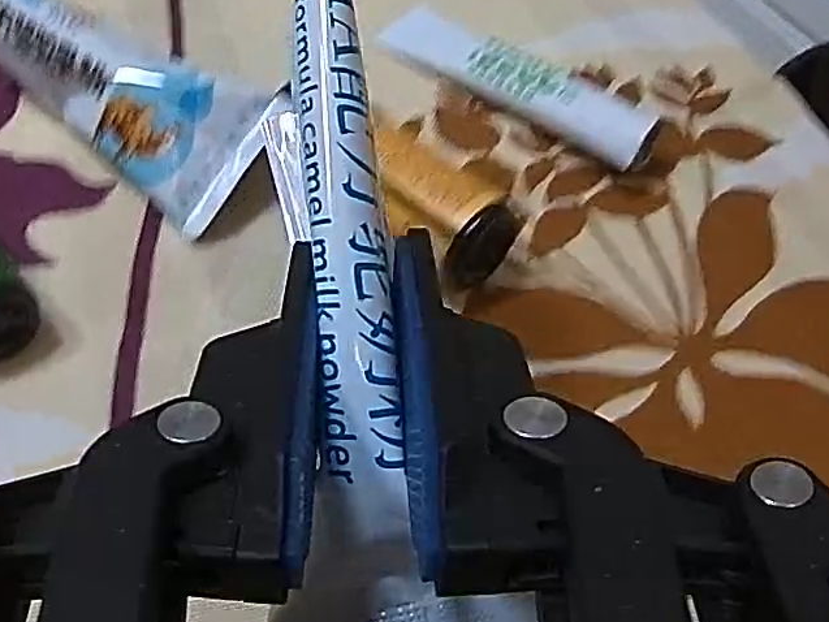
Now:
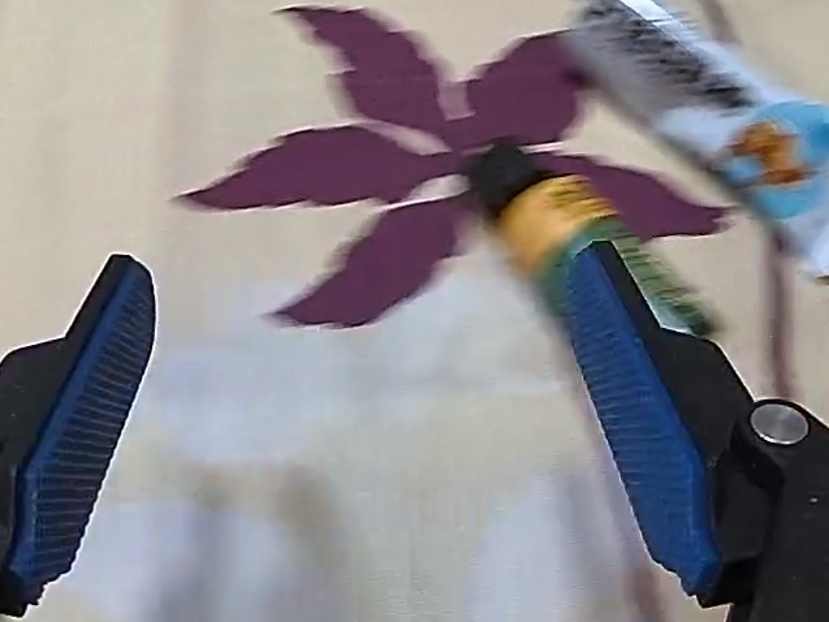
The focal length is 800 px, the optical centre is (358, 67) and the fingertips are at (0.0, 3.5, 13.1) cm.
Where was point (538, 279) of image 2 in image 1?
out of view
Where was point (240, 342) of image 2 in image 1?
out of view
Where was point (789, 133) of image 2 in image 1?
[140, 105]
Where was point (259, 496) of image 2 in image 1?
out of view
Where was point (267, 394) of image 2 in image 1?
out of view
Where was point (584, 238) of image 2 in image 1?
out of view
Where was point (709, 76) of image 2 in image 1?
[78, 63]
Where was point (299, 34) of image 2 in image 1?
out of view
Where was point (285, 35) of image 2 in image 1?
out of view
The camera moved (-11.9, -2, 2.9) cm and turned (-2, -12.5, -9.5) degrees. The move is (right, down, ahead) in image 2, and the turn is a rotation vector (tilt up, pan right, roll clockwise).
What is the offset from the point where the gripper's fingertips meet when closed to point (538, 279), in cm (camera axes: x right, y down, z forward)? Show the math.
Match in image 1: out of view, so can't triangulate
Depth ≈ 17.0 cm
Right of the camera ≈ 4.0 cm
Down from the camera ≈ 4.7 cm
From the fingertips = (right, down, depth) - fingertips = (4.0, 4.7, 17.0) - (0.0, 3.5, 13.1) = (4.0, 1.2, 3.9) cm
Would the fingertips close on that exact spot? no
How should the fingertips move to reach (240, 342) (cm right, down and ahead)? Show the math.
Match in image 1: out of view, so can't triangulate
Depth ≈ 16.8 cm
Right of the camera ≈ -2.6 cm
Down from the camera ≈ 6.1 cm
From the fingertips = (right, down, depth) - fingertips = (-2.6, 6.1, 16.8) - (0.0, 3.5, 13.1) = (-2.6, 2.6, 3.7) cm
Would the fingertips close on that exact spot? no
